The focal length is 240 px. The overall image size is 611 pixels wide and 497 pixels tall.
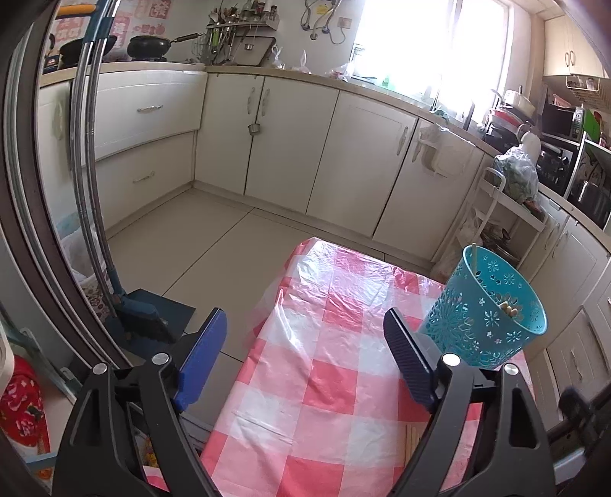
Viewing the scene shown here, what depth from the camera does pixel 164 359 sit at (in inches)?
2.56

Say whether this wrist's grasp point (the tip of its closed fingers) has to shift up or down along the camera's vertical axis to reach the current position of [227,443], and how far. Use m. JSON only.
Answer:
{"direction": "down", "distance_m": 0.146}

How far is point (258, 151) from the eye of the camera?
4.020 ft

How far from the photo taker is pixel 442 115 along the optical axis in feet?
2.932

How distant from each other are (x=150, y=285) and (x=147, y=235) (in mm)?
358

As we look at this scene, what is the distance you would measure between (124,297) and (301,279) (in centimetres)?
46.2

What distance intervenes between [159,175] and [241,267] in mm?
737

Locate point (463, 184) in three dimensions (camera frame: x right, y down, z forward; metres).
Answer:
(0.829, -0.334, 0.991)

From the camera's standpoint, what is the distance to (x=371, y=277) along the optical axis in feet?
1.357

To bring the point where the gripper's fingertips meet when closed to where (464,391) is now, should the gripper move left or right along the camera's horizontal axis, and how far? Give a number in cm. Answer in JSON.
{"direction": "right", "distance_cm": 5.0}

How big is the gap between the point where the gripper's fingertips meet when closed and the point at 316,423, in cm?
15.9

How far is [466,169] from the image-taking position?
0.946 m

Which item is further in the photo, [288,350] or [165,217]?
[165,217]

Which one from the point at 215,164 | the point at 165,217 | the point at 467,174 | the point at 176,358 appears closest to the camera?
the point at 176,358

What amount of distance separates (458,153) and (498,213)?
47.7 cm

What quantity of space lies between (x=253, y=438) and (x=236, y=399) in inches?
1.79

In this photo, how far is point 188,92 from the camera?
37.59 inches

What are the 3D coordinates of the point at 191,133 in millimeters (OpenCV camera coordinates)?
(-690, -704, 1201)

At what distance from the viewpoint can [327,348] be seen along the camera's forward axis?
0.276 meters

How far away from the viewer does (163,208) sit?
1.223 metres

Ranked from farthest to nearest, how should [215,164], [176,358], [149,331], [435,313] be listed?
[215,164] > [149,331] > [435,313] > [176,358]

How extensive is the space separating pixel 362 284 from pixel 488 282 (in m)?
0.211

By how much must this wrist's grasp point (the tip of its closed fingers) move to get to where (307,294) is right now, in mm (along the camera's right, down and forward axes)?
(6, 33, 212)

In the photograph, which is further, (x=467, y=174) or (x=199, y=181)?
(x=199, y=181)

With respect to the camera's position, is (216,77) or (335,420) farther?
(216,77)

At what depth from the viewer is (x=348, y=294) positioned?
14.40 inches

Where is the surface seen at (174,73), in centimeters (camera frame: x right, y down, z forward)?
(-62.9, -84.9, 78.1)
